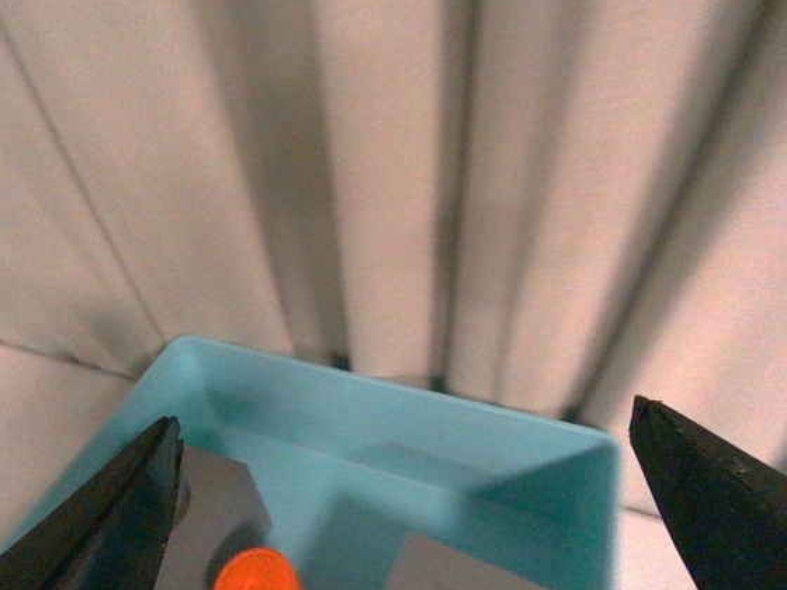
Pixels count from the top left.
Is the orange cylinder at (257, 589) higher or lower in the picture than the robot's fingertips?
Lower.
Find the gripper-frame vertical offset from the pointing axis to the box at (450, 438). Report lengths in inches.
Down by 7.4 inches.
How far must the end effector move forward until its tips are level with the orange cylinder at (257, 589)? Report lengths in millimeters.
~98 millimeters.
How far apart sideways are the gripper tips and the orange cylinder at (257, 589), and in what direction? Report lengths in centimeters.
Left by 5.0 centimeters.
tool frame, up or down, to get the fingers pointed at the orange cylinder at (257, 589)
Down.
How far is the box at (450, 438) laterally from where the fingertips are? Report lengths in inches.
Right by 2.5 inches.
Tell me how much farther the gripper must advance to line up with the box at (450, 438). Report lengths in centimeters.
~18.9 centimeters.
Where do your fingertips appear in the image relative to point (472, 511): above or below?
Above.
